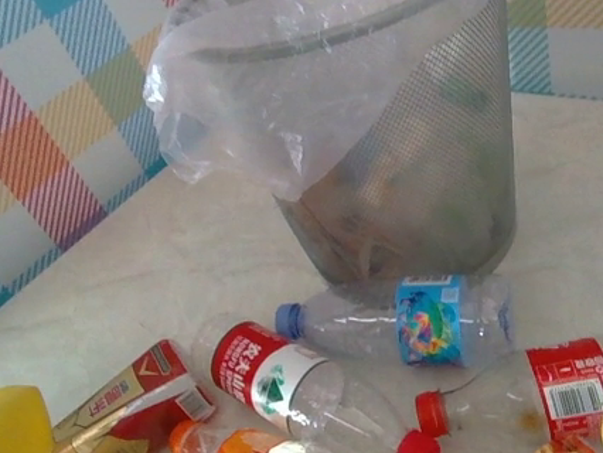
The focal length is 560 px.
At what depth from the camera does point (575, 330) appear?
431mm

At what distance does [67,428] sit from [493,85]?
42.1 cm

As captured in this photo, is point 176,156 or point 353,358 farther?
point 353,358

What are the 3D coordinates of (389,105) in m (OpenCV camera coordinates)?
(0.055, -0.075, 0.341)

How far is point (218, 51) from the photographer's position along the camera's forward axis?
331mm

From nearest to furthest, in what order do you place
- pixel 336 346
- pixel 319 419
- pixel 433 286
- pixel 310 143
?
pixel 310 143 → pixel 319 419 → pixel 433 286 → pixel 336 346

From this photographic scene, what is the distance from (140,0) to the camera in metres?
0.819

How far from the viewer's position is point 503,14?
1.211 feet

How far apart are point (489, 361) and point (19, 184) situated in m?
0.650

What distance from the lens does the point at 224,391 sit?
19.65 inches

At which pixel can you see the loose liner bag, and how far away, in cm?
(225, 102), 34.1 cm

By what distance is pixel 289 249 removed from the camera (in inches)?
24.25

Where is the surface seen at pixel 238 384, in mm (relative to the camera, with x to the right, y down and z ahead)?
(-49, 123, 442)

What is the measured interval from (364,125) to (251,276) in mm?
305

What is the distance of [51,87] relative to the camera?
75.9cm

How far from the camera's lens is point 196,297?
611 mm

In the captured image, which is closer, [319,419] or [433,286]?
[319,419]

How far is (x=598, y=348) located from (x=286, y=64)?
0.868 ft
